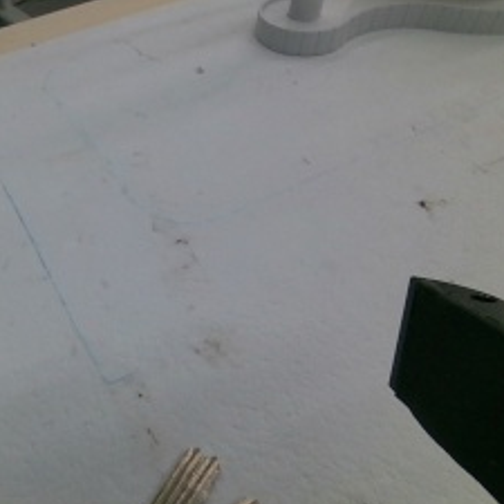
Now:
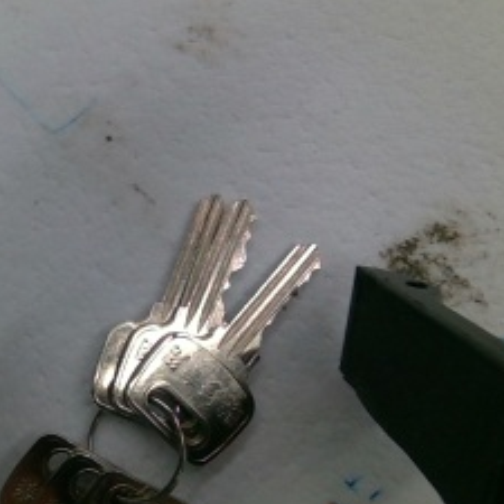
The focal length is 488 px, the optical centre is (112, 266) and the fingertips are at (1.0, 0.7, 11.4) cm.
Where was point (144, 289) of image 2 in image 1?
[137, 500]
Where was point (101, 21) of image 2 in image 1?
[154, 324]
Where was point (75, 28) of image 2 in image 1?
[137, 325]
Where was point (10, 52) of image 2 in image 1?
[96, 330]
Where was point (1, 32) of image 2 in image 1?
[94, 317]
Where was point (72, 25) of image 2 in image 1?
[136, 323]
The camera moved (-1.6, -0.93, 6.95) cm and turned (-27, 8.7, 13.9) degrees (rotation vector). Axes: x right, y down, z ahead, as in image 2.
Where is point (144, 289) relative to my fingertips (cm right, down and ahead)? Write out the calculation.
Same point in image 1: (137, 500)
Lens distortion: small
Without the rotation = (137, 500) rotated by (27, -8.7, -13.9) degrees = (87, 253)
Disparity in x = 87 − 144 = -57 px
Pixels from centre = 87 − 112 = -25 px
Depth = (focal length × move right − pixels from centre × move ahead) / disparity = (488 × (-1.6) − (-25) × 6.95) / (-57) = (-780.8 − (-173.75)) / (-57) = -607.05 / (-57) = 10.6 cm
Right of the camera = (x − centre x) × depth / focal length = (144 − 112) × 10.6 / 488 = 0.7 cm
Down from the camera = (y − centre y) × depth / focal length = (289 − 266) × 10.6 / 488 = 0.5 cm
From the fingertips = (right, down, depth) − fingertips = (0.7, 0.5, 10.6) − (1.0, 0.7, 11.4) = (-0.3, -0.2, -0.8) cm
If I closed now, would that point be between the fingertips? yes
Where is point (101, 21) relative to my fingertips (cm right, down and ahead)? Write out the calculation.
Same point in image 1: (154, 324)
Lens distortion: small
Without the rotation = (154, 324) rotated by (27, -8.7, -13.9) degrees = (63, 85)
Disparity in y = 85 − 21 = 64 px
Pixels from centre = 85 − 266 = -181 px
Depth = (focal length × move down − pixels from centre × move ahead) / disparity = (488 × (-0.93) − (-181) × 6.95) / 64 = (-453.84 − (-1257.95)) / 64 = 804.11 / 64 = 12.6 cm
Right of the camera = (x − centre x) × depth / focal length = (101 − 112) × 12.6 / 488 = -0.3 cm
Down from the camera = (y − centre y) × depth / focal length = (21 − 266) × 12.6 / 488 = -6.3 cm
From the fingertips = (right, down, depth) − fingertips = (-0.3, -6.3, 12.6) − (1.0, 0.7, 11.4) = (-1.3, -7.0, 1.2) cm
If I closed now, would that point be between the fingertips? no
